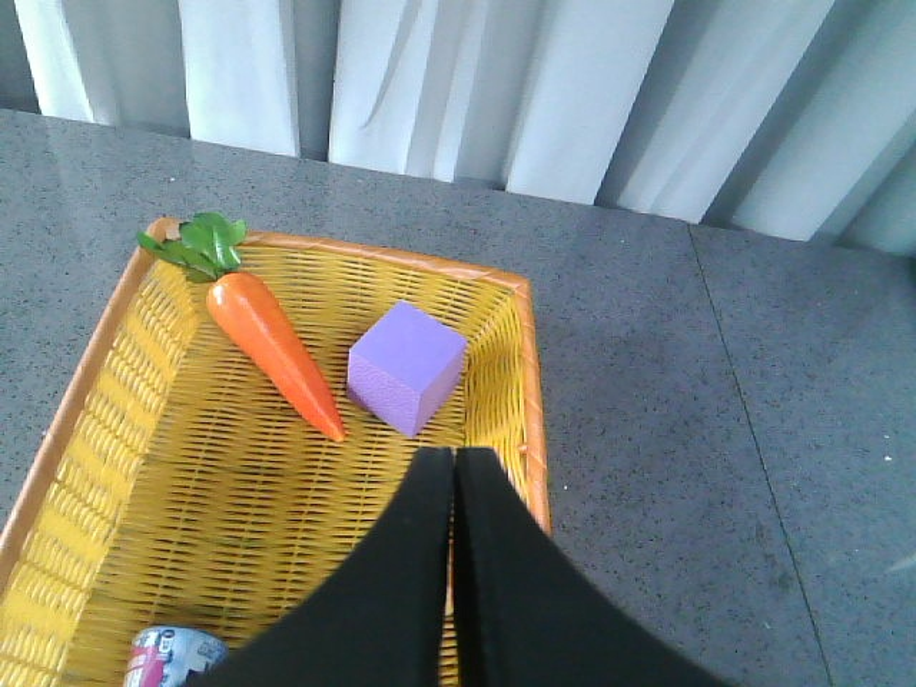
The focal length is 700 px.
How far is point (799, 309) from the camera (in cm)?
70.6
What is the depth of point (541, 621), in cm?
6.5
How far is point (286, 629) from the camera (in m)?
0.065
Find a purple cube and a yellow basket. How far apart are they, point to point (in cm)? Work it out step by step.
Purple cube: at (408, 358), depth ≈ 47.8 cm
Yellow basket: at (182, 501), depth ≈ 44.7 cm
Difference across the image ≈ 16.6 cm
Depth difference = 47.8 - 44.7 = 3.1 cm
Total distance = sqrt(difference across the image^2 + depth difference^2) = sqrt(16.6^2 + 3.1^2) = 16.9 cm
